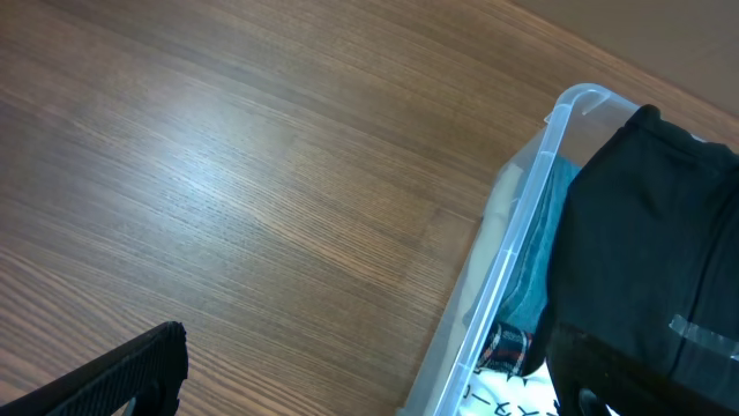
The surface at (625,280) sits 26.8 cm from the camera.
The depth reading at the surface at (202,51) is 40.2 cm.
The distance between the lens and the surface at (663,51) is 43.6 cm.
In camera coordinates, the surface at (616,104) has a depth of 28.2 cm.
